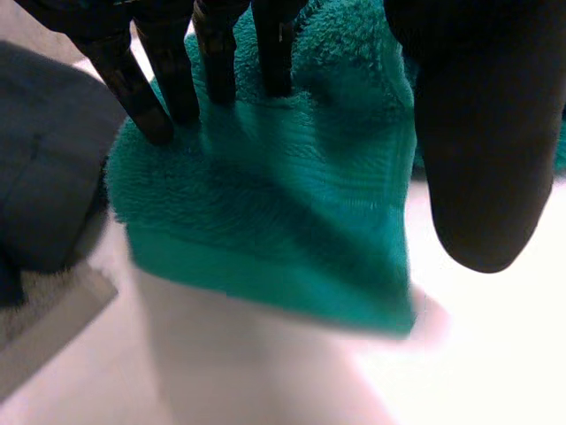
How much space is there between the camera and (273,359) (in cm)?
13.3

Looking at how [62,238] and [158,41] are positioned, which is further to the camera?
[62,238]

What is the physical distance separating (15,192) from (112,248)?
0.163 feet

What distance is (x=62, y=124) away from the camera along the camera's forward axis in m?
0.202

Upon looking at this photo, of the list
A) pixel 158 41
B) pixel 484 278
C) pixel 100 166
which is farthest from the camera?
pixel 100 166

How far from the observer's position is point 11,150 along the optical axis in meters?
0.174

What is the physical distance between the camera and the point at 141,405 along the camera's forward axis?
5.07 inches

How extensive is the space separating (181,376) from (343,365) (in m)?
0.062

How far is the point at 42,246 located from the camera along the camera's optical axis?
0.163 m

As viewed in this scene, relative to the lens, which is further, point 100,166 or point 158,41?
point 100,166

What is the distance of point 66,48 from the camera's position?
51.4cm

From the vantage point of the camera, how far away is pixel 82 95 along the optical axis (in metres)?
0.224

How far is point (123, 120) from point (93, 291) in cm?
11.7

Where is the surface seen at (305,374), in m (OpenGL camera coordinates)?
(0.008, -0.059, -0.129)

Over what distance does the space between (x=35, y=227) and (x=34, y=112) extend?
0.082 meters

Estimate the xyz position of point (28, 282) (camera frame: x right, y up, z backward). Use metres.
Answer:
(-0.127, -0.033, -0.171)

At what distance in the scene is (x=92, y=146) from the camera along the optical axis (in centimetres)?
19.9

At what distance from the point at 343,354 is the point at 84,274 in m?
0.130

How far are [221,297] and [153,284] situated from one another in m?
0.035

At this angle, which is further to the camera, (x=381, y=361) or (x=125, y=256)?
(x=125, y=256)

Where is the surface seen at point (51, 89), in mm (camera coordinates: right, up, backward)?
(-146, 79, -217)

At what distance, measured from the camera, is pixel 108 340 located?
0.147 meters

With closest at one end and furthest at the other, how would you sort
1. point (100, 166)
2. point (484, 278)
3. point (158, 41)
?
point (158, 41), point (484, 278), point (100, 166)
